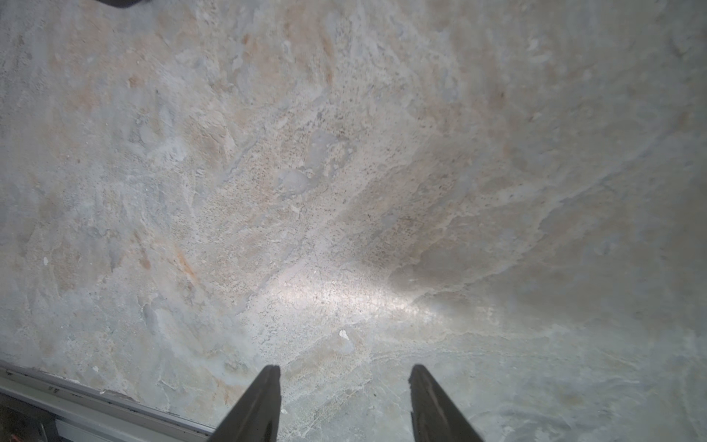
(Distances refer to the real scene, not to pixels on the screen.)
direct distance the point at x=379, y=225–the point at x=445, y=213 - 35 mm
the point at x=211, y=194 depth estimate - 169 mm
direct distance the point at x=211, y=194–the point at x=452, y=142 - 152 mm
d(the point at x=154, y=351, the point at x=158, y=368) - 16 mm
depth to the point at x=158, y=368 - 223 mm
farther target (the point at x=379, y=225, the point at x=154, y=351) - The point at x=154, y=351
